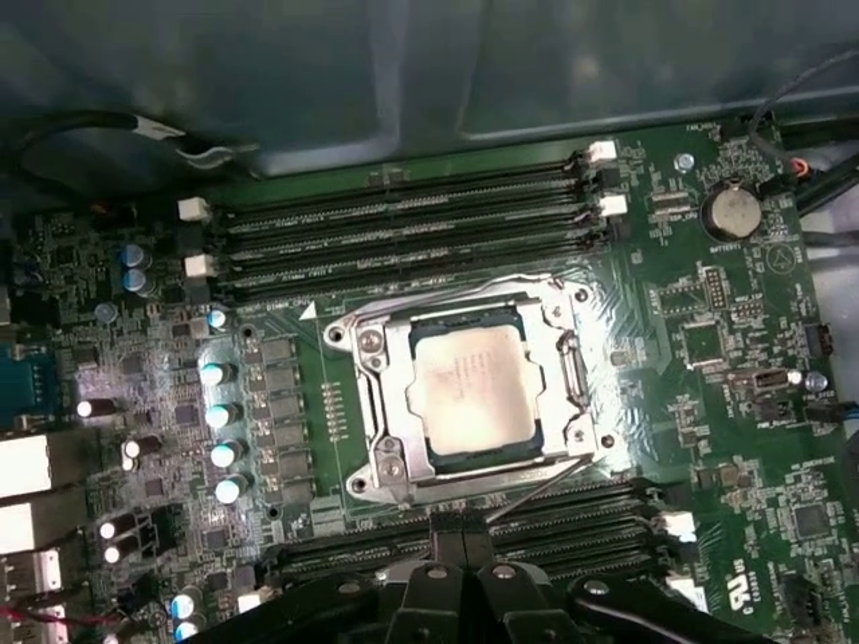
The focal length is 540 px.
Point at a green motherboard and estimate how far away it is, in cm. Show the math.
Pixel: (654, 238)
Endpoints: (103, 466), (829, 374)
Size in the image = sqrt((829 - 103)^2 + (466 - 374)^2) = 732 px
Actual size: about 27.7 cm
Depth = focal length * actual size / size in the image = 540 * 27.7 / 732 = 20.4 cm
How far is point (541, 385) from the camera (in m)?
0.195
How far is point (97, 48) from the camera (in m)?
0.124
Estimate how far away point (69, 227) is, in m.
0.196
